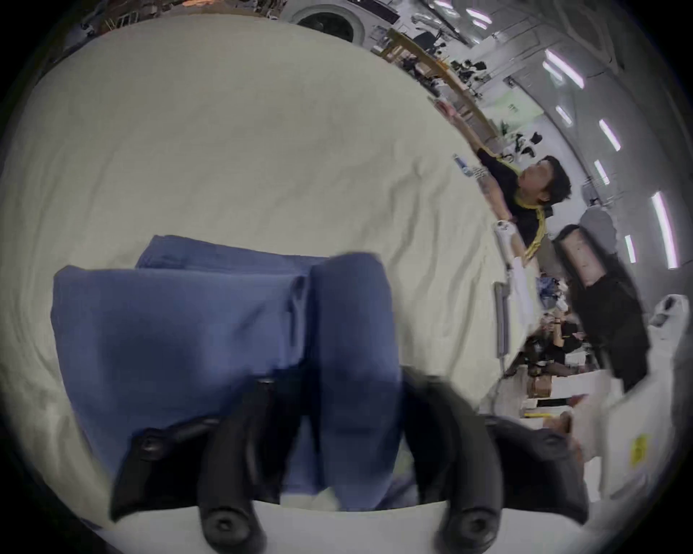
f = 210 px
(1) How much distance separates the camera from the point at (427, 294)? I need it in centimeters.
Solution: I'd estimate 23.3 cm.
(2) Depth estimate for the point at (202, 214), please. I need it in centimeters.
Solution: It's 11.9 cm away.
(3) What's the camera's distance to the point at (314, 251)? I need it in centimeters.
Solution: 16.4 cm from the camera.
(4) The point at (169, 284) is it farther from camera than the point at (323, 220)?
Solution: no
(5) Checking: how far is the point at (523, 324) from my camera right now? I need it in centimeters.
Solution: About 46.3 cm.
